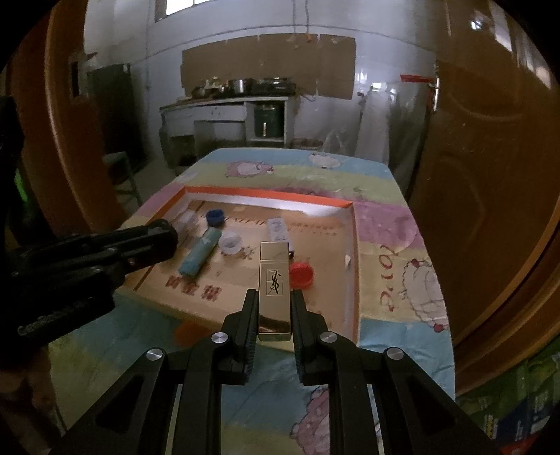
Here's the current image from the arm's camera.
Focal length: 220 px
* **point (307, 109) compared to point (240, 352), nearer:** point (240, 352)
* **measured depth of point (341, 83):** 153 centimetres
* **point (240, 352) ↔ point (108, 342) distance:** 22 centimetres
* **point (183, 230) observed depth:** 29 centimetres
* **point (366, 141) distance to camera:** 123 centimetres
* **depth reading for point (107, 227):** 31 centimetres
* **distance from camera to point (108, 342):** 17 centimetres
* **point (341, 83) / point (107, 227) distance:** 207 centimetres
